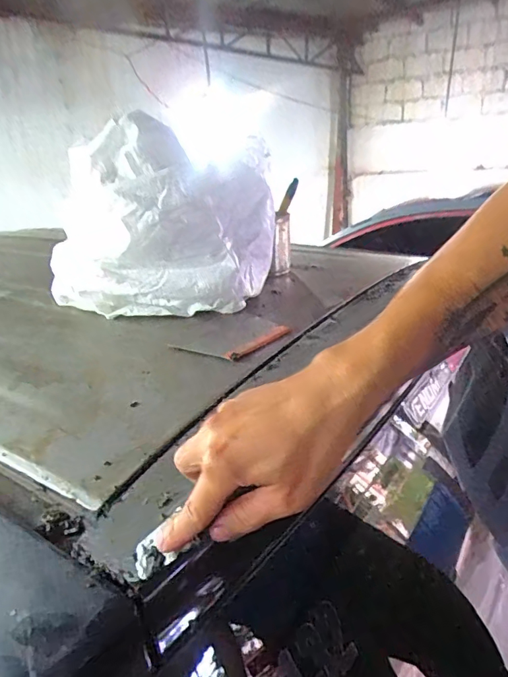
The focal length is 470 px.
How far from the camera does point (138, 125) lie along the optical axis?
24.02 inches

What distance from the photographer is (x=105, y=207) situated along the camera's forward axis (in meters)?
0.628

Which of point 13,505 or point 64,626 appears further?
point 13,505

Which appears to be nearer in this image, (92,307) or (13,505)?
(13,505)

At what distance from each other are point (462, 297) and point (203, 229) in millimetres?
434

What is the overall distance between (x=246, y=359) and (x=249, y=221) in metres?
0.245

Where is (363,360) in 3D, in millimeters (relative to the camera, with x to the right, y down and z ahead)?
(65, 13, 278)

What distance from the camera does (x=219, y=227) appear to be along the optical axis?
26.47 inches

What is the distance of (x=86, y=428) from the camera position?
1.528 feet

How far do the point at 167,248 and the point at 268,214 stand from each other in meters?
0.179

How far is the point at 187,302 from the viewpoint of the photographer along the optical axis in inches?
27.03

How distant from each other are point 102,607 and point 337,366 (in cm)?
21.7

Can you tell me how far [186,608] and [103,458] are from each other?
0.151m

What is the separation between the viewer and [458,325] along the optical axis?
0.964 feet

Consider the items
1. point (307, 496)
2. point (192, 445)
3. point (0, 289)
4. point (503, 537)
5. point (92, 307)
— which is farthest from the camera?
point (503, 537)

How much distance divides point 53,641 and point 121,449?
161 millimetres

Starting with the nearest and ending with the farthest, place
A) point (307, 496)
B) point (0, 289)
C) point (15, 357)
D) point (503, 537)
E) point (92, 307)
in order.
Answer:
point (307, 496) → point (15, 357) → point (92, 307) → point (0, 289) → point (503, 537)

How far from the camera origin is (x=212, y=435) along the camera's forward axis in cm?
28.5

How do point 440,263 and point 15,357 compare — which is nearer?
point 440,263

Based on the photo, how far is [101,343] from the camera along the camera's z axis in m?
0.643

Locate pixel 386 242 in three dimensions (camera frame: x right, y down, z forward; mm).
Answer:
(675, -488, 2394)

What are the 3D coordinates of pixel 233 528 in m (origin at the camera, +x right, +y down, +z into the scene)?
(-0.013, 0.120, 0.297)

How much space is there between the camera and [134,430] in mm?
457
